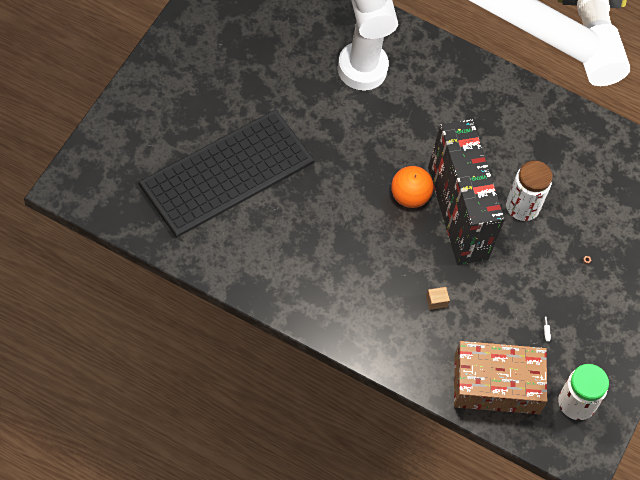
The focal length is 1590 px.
closer one? point x=554, y=57 / the jar at x=583, y=392 -> jar at x=583, y=392
What's the distance to point x=355, y=83 from the camera position? In meters, please. Round it. -> 3.0
What's the depth to the keyboard at x=226, y=173? In meters, please. Round it. -> 2.9
Could you check if the box at x=465, y=192 is closer to the camera than 4 meters? -> Yes
What's the straight distance from the jar at x=583, y=392 over to the keyboard at x=226, y=173? In meters, please. Round it. -> 0.8
